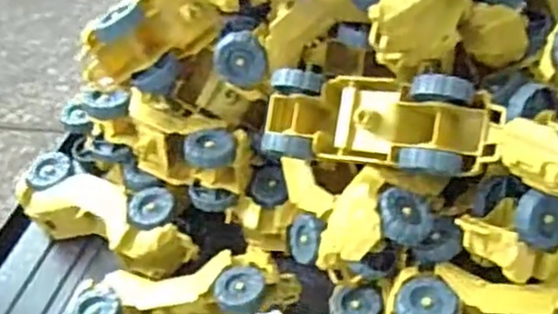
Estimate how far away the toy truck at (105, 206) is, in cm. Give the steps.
Edge pixels: (23, 174), (181, 265)
True size ≈ 16.5 cm
Size in pixels = sqrt((181 - 23)^2 + (265 - 174)^2) = 182 px
Focal length ≈ 680 px
Depth = focal length * true size / size in pixels = 680 * 16.5 / 182 = 61.6 cm
